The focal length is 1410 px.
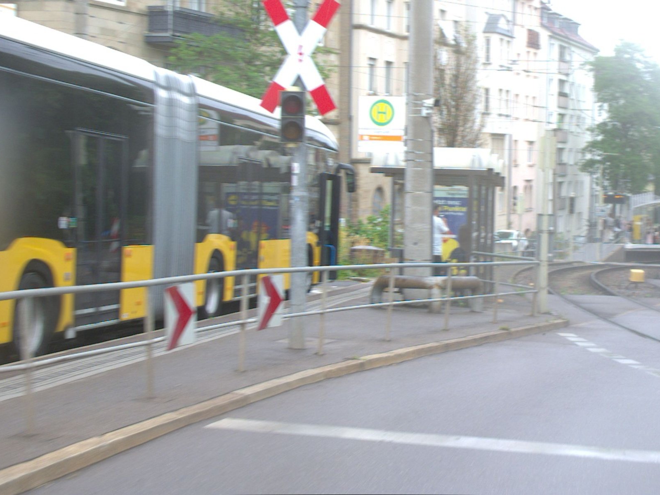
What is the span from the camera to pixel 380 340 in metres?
17.2

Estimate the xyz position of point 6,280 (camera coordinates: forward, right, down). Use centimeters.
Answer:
(1264, -288, 29)

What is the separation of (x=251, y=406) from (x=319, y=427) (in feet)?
2.11

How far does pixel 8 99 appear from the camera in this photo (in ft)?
52.0

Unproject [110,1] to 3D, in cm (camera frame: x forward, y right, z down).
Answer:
(4678, -724, -806)

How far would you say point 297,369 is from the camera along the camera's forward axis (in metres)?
13.7

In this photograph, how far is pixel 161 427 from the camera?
1004 cm

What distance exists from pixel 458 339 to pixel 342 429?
769 centimetres

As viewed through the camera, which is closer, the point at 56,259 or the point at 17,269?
the point at 17,269

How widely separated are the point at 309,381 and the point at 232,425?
2.44 m

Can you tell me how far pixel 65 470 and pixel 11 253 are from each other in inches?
189

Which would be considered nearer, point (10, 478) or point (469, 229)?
point (10, 478)

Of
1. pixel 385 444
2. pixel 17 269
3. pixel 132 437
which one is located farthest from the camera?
pixel 17 269

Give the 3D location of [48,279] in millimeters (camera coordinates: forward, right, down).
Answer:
(13910, -2769, 306)

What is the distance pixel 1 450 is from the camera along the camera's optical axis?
8.53 m

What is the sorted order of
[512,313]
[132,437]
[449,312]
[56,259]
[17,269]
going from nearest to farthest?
[132,437]
[17,269]
[56,259]
[449,312]
[512,313]

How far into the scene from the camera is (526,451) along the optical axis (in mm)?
9883

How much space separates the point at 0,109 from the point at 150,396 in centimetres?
571

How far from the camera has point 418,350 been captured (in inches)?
645

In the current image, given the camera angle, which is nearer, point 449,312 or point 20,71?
point 20,71

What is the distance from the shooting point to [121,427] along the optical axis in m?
11.3

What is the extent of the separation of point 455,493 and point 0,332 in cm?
556

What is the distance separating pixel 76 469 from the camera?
821 centimetres
